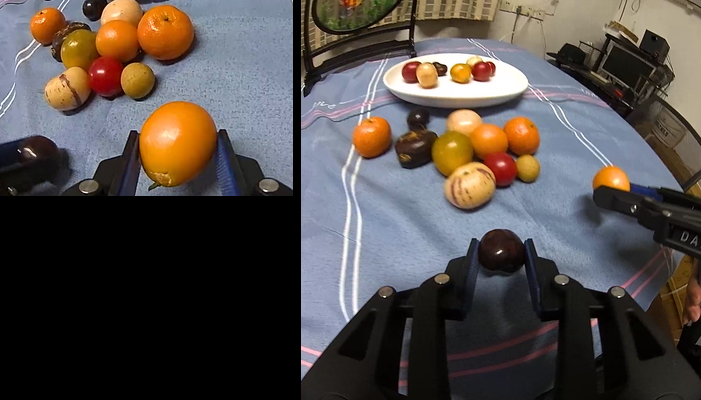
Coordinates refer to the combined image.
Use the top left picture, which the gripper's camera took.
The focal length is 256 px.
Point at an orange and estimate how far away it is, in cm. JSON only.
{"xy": [177, 148], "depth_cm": 10.0}
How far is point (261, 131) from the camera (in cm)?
14.9
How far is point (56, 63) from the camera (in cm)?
25.4
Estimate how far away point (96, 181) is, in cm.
7.7
